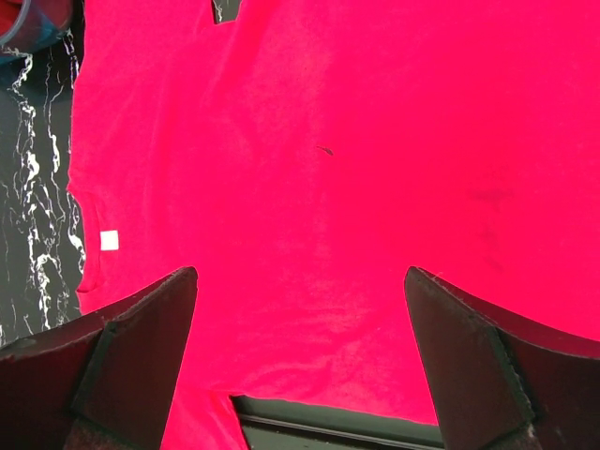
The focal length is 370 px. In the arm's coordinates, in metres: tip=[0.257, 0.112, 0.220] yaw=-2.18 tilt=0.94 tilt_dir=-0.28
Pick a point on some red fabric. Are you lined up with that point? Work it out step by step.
Red fabric: at (455, 112)
Where the gripper would land, going straight down: (392, 249)
Offset right in the image ~ 0.055 m
Offset up in the image ~ 0.117 m
Image right, in the arm's axes = (cos(yaw), sin(yaw)) = (cos(-2.18), sin(-2.18)) = (-0.572, -0.820)
Image up, in the arm's axes = (-sin(yaw), cos(yaw)) = (0.820, -0.572)
Move = offset right * image right + offset up * image up = 0.055 * (-0.572, -0.820) + 0.117 * (0.820, -0.572) = (0.064, -0.112) m
Goal = tip + move = (0.257, 0.112) + (0.064, -0.112) = (0.321, 0.000) m
Length of the move = sqrt(0.064**2 + (-0.112)**2) = 0.129 m
Lined up (within 0.02 m)? 0.129 >= 0.02, so no
